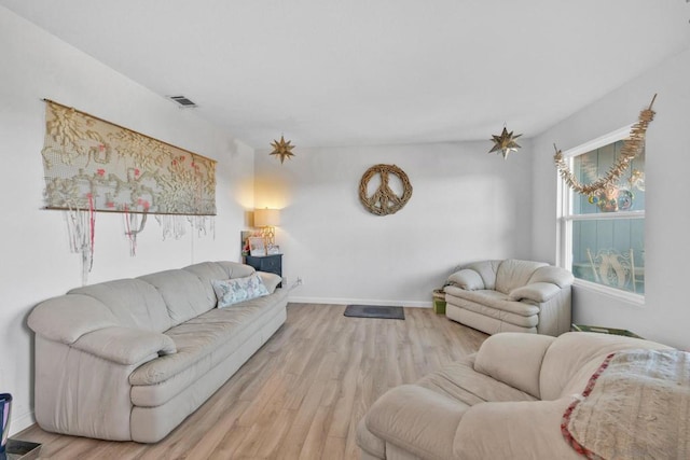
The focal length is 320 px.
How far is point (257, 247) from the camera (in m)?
5.03
